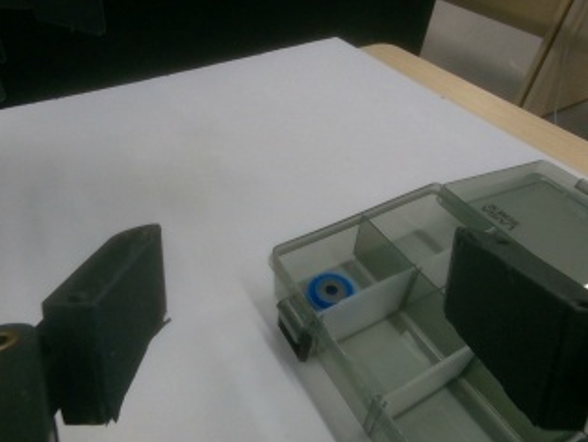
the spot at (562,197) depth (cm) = 32.9
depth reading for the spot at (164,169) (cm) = 34.5
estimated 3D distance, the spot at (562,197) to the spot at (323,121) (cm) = 21.6
